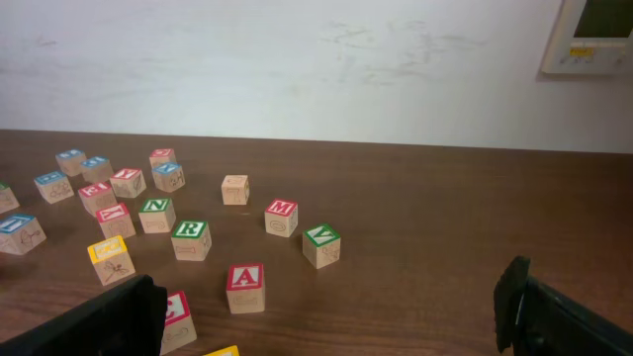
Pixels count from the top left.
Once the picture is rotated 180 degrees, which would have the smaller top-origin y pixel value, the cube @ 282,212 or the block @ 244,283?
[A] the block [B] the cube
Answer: [A] the block
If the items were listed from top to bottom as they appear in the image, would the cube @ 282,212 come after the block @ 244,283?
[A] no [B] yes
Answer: [A] no
